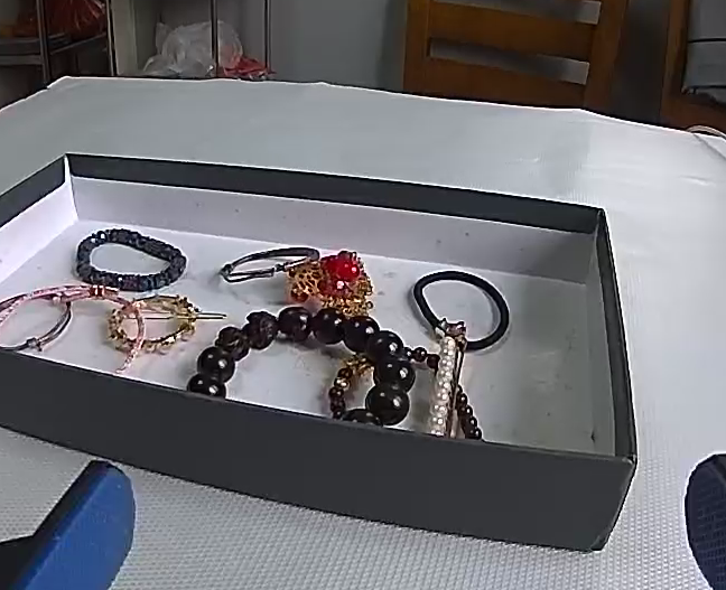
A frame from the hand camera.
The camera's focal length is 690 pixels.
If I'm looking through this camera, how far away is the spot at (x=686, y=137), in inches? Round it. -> 21 inches
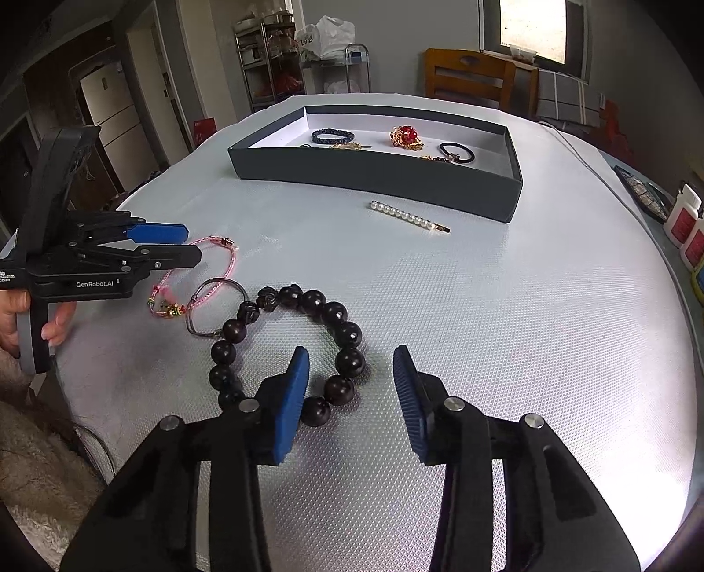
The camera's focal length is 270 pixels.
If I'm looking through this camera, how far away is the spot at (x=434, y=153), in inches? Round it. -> 11 inches
